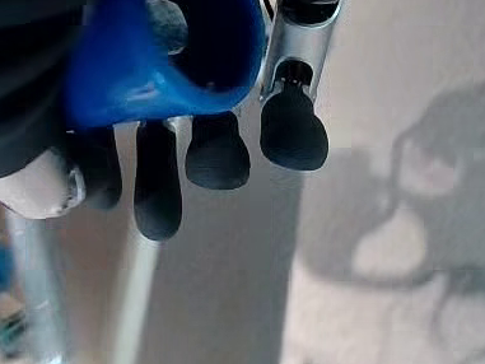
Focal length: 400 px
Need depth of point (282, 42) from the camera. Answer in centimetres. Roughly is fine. 13 centimetres
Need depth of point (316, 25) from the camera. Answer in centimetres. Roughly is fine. 12 centimetres
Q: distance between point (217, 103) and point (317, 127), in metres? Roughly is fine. 0.06 metres
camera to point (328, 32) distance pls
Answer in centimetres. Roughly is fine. 13 centimetres
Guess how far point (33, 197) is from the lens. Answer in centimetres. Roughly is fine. 9 centimetres
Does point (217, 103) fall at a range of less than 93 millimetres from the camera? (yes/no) Yes
